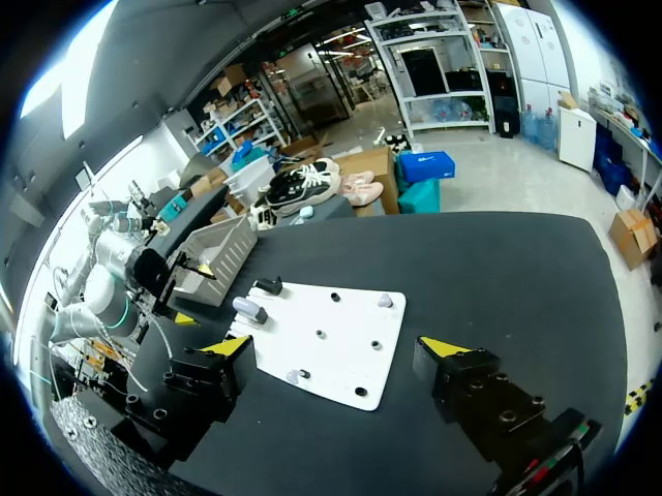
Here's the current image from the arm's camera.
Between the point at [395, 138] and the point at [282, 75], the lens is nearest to the point at [395, 138].
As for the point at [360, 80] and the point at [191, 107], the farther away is the point at [360, 80].
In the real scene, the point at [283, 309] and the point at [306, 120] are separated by 4.22 m, point to point.
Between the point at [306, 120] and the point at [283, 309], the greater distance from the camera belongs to the point at [306, 120].
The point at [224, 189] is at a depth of 1.39 m.
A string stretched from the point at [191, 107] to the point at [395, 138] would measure 4.94 m.
